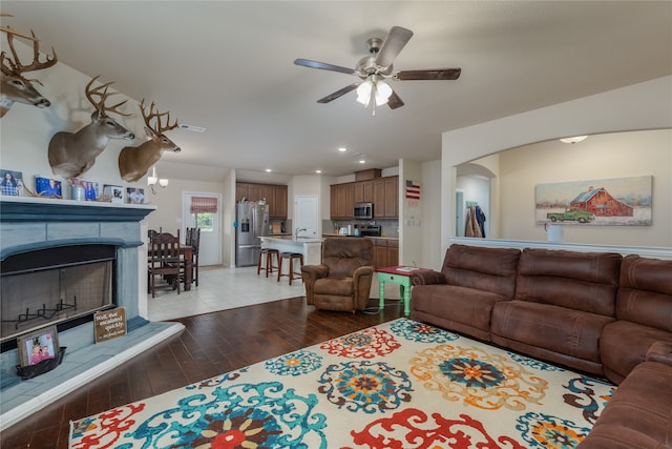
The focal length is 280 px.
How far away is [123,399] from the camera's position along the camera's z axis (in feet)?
6.64

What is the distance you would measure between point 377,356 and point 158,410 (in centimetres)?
173

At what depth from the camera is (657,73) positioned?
2.58 m

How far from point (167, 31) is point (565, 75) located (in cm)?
337

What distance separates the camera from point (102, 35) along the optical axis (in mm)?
2092

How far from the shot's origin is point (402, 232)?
6.22m

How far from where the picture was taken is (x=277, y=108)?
341 centimetres

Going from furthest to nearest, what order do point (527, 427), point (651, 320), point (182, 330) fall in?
point (182, 330) > point (651, 320) > point (527, 427)

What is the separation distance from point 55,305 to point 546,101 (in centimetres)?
539

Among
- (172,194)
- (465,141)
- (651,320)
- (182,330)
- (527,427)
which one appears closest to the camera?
(527,427)

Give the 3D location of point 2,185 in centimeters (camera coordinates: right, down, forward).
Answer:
(-242, -28, 206)

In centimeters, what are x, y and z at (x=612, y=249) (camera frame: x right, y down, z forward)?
(285, 26, 292)

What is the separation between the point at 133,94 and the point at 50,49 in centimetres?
79

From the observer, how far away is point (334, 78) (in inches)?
104

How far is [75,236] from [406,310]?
3.66m

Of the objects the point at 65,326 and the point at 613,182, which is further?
the point at 613,182

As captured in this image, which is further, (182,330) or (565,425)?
(182,330)

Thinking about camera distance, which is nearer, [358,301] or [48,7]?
[48,7]

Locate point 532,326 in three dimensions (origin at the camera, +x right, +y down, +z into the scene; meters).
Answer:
(1.76, 0.91, 2.54)

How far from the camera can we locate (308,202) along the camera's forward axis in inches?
336

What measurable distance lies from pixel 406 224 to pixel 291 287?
2.86 meters

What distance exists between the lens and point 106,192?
9.52ft

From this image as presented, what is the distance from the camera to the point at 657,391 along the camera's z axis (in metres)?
1.37
